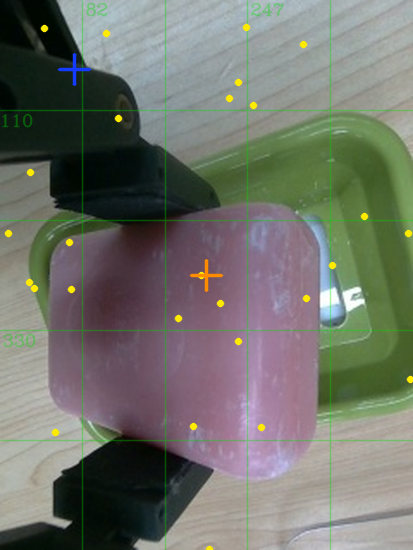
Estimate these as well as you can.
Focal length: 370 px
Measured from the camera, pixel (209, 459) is 63 mm away.
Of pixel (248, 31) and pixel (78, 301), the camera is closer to pixel (78, 301).
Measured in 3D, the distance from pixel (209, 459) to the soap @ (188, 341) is 21 mm.
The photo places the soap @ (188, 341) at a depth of 67 mm.
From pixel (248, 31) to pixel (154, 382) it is 136 mm.
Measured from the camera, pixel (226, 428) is 61 mm away.
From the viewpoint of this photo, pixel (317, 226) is 131 mm away.
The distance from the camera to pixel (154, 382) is 71 mm.
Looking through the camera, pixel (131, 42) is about 154 mm away.
